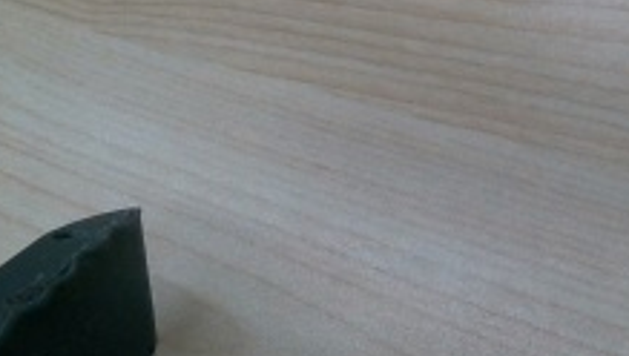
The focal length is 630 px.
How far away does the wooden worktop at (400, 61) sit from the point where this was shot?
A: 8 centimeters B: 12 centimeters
B

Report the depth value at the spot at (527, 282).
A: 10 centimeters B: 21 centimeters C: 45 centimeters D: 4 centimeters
A

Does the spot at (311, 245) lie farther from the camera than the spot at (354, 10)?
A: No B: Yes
A

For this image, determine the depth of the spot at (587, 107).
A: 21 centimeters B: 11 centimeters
B

